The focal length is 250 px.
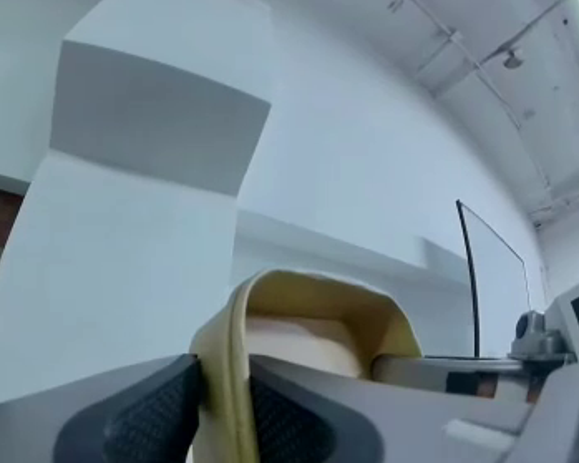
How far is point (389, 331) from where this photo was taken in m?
0.188

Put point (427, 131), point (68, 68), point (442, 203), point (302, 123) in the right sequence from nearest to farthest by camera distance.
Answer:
point (68, 68)
point (302, 123)
point (442, 203)
point (427, 131)

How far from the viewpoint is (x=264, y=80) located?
0.465 m

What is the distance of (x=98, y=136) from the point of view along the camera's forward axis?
1.154 feet

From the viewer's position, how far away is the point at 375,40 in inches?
64.22

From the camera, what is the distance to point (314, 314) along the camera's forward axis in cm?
17.3

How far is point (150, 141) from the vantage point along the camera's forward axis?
0.394 m

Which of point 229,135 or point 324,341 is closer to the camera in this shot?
point 324,341

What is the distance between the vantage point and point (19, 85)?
0.335 metres

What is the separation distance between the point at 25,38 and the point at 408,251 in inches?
56.28

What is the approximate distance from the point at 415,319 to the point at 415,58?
1861 mm

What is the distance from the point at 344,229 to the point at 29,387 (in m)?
0.767

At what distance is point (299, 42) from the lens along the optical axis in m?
1.022

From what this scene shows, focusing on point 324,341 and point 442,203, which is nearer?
point 324,341

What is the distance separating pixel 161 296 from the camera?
370 millimetres

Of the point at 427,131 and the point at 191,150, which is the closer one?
the point at 191,150

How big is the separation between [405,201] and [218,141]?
77.0 cm

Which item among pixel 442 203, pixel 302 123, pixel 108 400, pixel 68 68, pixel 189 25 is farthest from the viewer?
pixel 442 203

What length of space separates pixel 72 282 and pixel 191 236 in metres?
0.226

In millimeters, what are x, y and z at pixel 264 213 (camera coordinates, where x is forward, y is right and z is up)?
(572, -55, 42)

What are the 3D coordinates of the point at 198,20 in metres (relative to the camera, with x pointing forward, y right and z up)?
(0.439, -0.170, 0.481)

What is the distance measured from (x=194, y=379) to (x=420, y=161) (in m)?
1.342

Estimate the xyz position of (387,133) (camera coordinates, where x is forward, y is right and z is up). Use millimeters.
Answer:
(1094, 444, 420)
